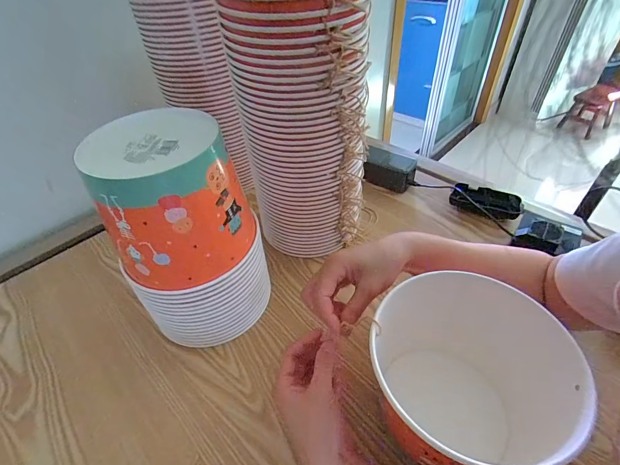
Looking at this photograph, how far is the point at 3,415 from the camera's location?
1.229 ft

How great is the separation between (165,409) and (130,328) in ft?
0.44

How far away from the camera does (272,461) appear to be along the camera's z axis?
1.095ft

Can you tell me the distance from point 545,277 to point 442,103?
6.553 feet

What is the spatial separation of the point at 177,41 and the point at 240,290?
1.246 ft

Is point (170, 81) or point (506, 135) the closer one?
point (170, 81)

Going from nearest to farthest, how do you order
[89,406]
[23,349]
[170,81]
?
1. [89,406]
2. [23,349]
3. [170,81]

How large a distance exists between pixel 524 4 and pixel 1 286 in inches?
108.26

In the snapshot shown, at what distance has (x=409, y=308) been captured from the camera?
1.285 feet

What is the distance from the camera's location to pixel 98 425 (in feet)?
1.20

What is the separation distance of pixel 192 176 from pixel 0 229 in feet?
2.12

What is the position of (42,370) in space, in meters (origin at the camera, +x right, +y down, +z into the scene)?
(-0.334, 0.172, 0.415)

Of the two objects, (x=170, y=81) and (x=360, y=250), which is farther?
(x=170, y=81)

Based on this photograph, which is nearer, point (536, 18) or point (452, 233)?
point (452, 233)

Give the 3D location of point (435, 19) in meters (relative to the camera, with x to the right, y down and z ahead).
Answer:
(0.722, -1.224, 1.918)

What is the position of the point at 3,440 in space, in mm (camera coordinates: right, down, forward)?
(-329, 223, 357)

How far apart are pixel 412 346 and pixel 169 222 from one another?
0.987 ft

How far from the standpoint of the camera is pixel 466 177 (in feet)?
2.23

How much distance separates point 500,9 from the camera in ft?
6.28

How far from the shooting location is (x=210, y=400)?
1.239 ft

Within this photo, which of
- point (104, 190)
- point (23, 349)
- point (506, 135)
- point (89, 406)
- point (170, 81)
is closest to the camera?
point (104, 190)

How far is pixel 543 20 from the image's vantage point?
7.133 feet

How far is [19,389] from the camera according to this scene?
396 millimetres
